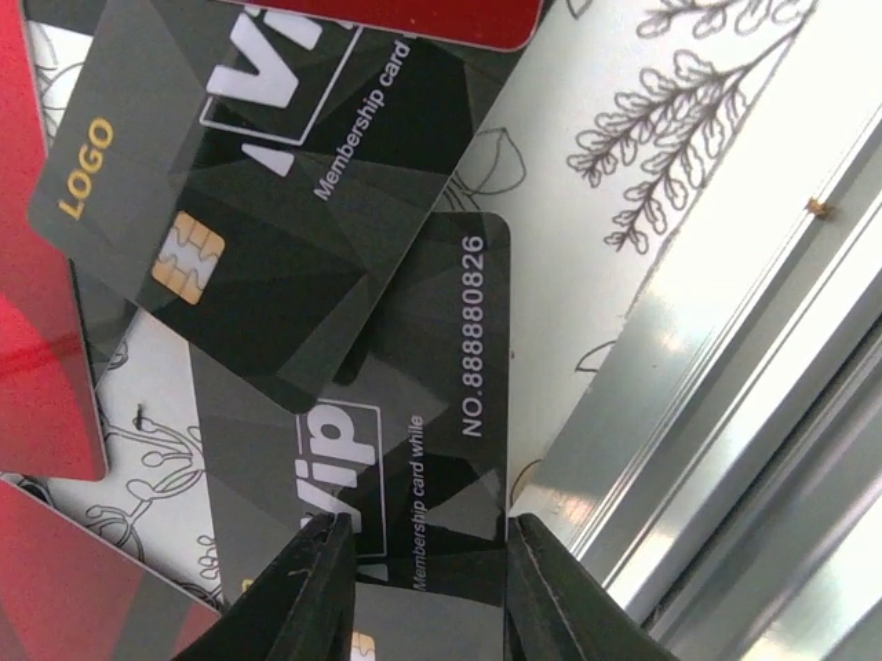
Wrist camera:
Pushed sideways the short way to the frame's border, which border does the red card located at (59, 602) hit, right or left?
Left.
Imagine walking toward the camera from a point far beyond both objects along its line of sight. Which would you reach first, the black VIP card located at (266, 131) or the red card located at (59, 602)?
The red card.
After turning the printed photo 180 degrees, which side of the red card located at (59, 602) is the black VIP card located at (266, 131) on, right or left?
Left.
